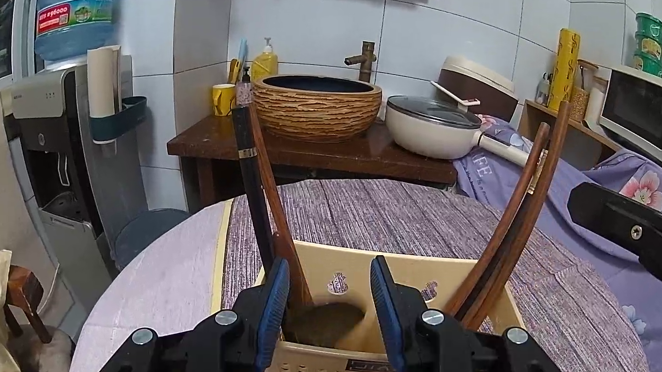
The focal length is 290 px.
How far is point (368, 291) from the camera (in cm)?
17.7
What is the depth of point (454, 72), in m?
0.836
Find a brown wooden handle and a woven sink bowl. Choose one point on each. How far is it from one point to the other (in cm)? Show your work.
Brown wooden handle: pixel (298, 296), depth ≈ 15.4 cm
Woven sink bowl: pixel (306, 107), depth ≈ 68.4 cm
Gap in the image plane ≈ 26.4 cm
Depth gap = 68.4 - 15.4 = 53.0 cm
Straight-line distance = √(gap in the image plane² + depth gap²) = √(26.4² + 53.0²) = 59.2 cm
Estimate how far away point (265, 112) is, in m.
0.743
